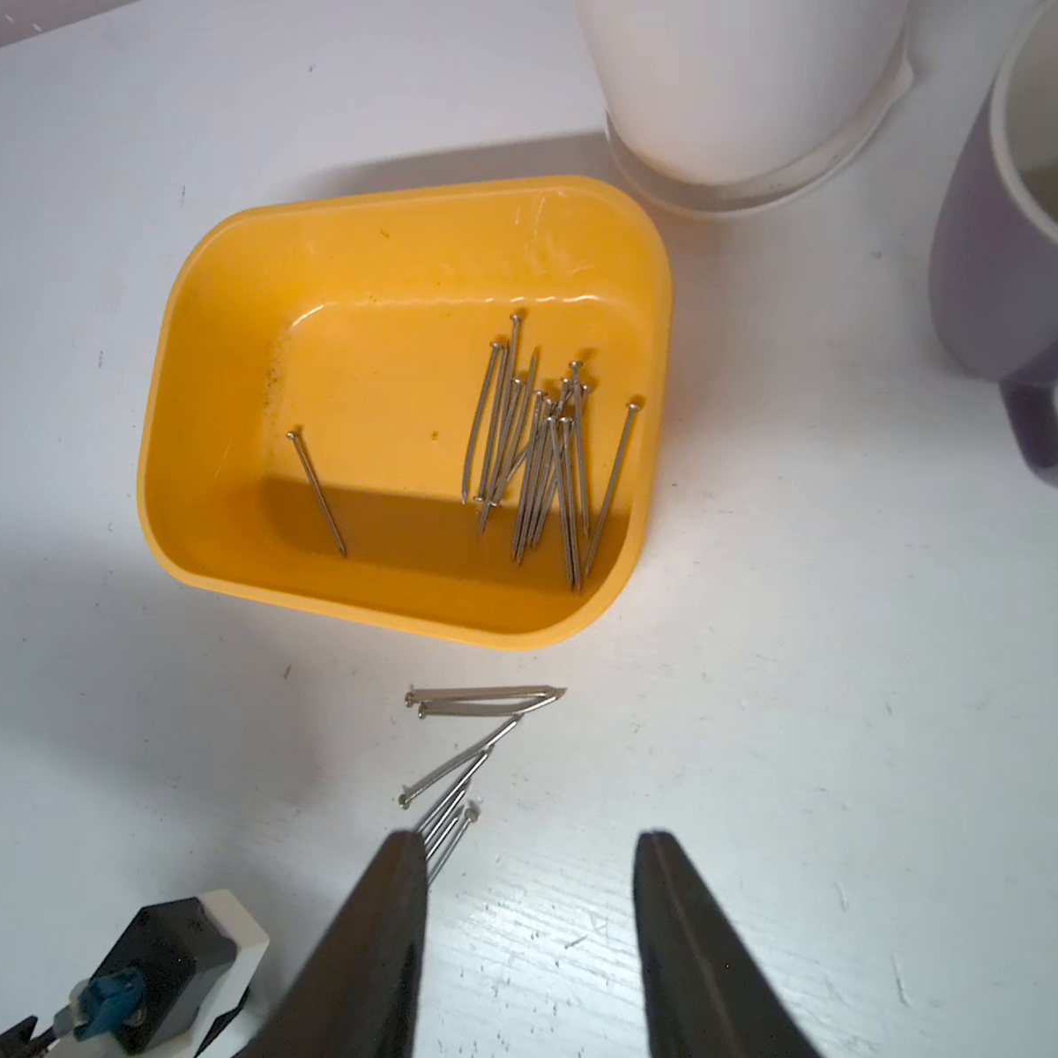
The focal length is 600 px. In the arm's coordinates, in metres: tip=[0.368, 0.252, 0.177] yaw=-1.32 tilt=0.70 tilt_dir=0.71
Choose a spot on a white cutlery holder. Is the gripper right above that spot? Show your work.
White cutlery holder: at (740, 92)
Going straight down, the gripper lands at: (667, 712)
Error right in the image ≈ 0.039 m
Error up in the image ≈ 0.194 m
Image right, in the arm's axes = (cos(yaw), sin(yaw)) = (cos(-1.32), sin(-1.32)) = (0.248, -0.969)
Image up, in the arm's axes = (-sin(yaw), cos(yaw)) = (0.969, 0.248)
Move = error right × image right + error up × image up = 0.039 × (0.248, -0.969) + 0.194 × (0.969, 0.248) = (0.198, 0.010) m
New position = tip + move = (0.368, 0.252) + (0.198, 0.010) = (0.566, 0.262) m
Length of the move = √(0.198² + 0.010²) = 0.198 m
Lined up (within 0.02 m)? 0.198 ≥ 0.02, so no
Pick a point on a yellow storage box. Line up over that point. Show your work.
Yellow storage box: at (176, 366)
Going straight down, the gripper lands at: (667, 712)
Error right in the image ≈ -0.222 m
Error up in the image ≈ 0.149 m
Image right, in the arm's axes = (cos(yaw), sin(yaw)) = (cos(-1.32), sin(-1.32)) = (0.248, -0.969)
Image up, in the arm's axes = (-sin(yaw), cos(yaw)) = (0.969, 0.248)
Move = error right × image right + error up × image up = -0.222 × (0.248, -0.969) + 0.149 × (0.969, 0.248) = (0.089, 0.252) m
New position = tip + move = (0.368, 0.252) + (0.089, 0.252) = (0.457, 0.504) m
Length of the move = √(0.089² + 0.252²) = 0.267 m
Already lined up (within 0.02 m)? 0.267 ≥ 0.02, so no
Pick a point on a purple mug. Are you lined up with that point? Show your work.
Purple mug: at (1050, 276)
Going straight down, the gripper lands at: (667, 712)
Error right in the image ≈ 0.105 m
Error up in the image ≈ 0.111 m
Image right, in the arm's axes = (cos(yaw), sin(yaw)) = (cos(-1.32), sin(-1.32)) = (0.248, -0.969)
Image up, in the arm's axes = (-sin(yaw), cos(yaw)) = (0.969, 0.248)
Move = error right × image right + error up × image up = 0.105 × (0.248, -0.969) + 0.111 × (0.969, 0.248) = (0.134, -0.074) m
New position = tip + move = (0.368, 0.252) + (0.134, -0.074) = (0.502, 0.178) m
Length of the move = √(0.134² + (-0.074)²) = 0.153 m
Lined up (within 0.02 m)? 0.153 ≥ 0.02, so no
